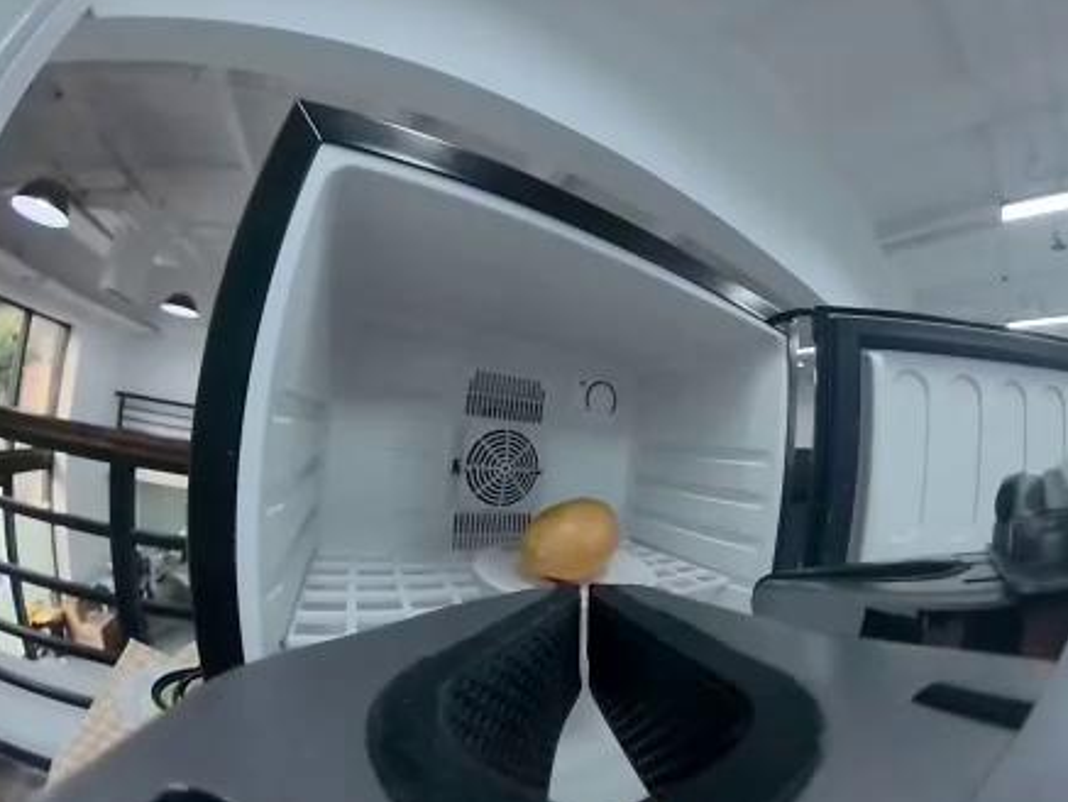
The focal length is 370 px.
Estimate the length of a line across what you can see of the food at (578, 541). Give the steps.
Physical span ≈ 7.7 cm
Edges: (521, 541), (617, 541)
Span in pixels = 617 - 521 = 96 px
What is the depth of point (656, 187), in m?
1.356
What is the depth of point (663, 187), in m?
1.355
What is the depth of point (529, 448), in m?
0.403
